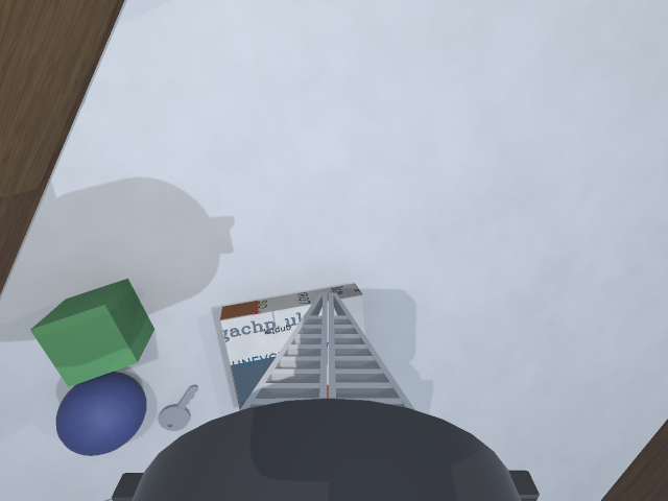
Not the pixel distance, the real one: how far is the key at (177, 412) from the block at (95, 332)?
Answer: around 4.6 in
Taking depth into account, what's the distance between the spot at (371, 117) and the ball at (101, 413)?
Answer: around 11.1 in
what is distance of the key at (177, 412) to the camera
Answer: around 12.3 in
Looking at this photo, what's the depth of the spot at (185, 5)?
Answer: around 9.2 in
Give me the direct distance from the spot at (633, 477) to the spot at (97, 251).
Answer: around 113.7 in
